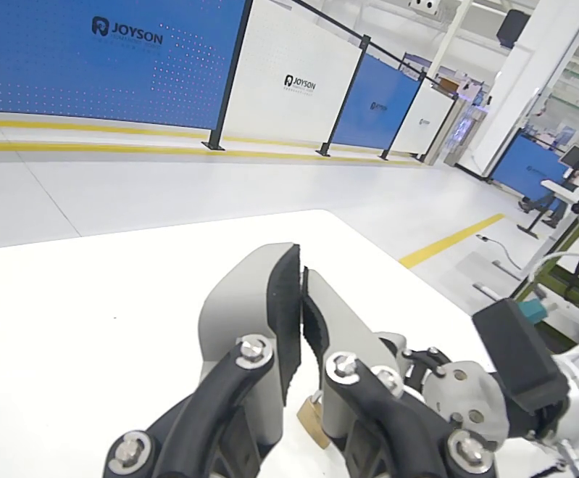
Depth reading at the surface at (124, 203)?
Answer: 1.70 metres
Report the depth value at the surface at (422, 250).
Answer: 2.56 metres
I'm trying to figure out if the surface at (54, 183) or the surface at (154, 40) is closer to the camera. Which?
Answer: the surface at (54, 183)
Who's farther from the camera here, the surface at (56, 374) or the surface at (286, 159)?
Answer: the surface at (286, 159)
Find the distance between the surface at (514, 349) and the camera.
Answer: 0.21 metres
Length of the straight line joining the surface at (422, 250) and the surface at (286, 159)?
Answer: 1.36 metres
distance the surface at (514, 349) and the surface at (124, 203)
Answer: 1.78 metres
